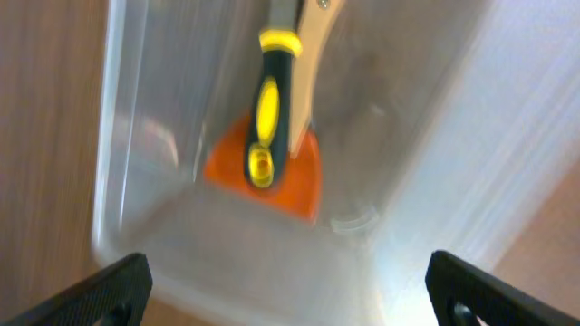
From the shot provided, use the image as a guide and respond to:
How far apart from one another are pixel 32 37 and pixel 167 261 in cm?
22.6

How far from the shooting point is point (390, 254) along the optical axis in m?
0.253

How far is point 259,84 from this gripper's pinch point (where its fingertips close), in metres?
0.120

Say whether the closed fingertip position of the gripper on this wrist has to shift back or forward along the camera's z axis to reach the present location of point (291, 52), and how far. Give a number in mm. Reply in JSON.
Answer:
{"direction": "forward", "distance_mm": 86}

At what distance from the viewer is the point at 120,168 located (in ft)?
0.876

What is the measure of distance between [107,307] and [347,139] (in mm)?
184

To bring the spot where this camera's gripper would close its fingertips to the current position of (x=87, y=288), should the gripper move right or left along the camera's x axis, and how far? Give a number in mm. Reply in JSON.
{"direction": "left", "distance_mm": 47}

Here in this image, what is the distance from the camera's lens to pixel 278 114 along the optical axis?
181 millimetres

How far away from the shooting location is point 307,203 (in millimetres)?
238

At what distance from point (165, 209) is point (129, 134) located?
7.5 cm

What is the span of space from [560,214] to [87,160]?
15.59 inches

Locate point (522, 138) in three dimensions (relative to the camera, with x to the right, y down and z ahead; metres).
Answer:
(0.163, -0.018, 0.205)

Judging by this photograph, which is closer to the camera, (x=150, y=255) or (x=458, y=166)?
(x=458, y=166)

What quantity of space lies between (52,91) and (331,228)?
10.58 inches

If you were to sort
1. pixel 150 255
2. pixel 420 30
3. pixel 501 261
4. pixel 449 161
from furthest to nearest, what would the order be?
pixel 150 255 → pixel 501 261 → pixel 449 161 → pixel 420 30

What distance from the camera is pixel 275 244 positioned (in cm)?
26.7

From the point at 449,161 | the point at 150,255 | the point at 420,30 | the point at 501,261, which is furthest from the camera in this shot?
the point at 150,255

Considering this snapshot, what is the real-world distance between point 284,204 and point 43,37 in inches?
9.36

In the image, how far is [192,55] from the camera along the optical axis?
0.222 metres

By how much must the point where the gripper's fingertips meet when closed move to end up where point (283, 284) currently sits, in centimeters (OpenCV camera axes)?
(-0.6, 8.3, 18.6)

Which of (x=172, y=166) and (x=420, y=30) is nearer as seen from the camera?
(x=420, y=30)

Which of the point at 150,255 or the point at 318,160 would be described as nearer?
the point at 318,160

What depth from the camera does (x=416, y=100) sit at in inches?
8.19

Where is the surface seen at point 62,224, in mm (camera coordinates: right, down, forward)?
(-237, 63, 302)

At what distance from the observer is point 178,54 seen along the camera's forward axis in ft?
0.732

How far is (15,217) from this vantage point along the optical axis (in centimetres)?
31.0

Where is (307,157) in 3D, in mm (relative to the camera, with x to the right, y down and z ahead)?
(12, -5, 220)
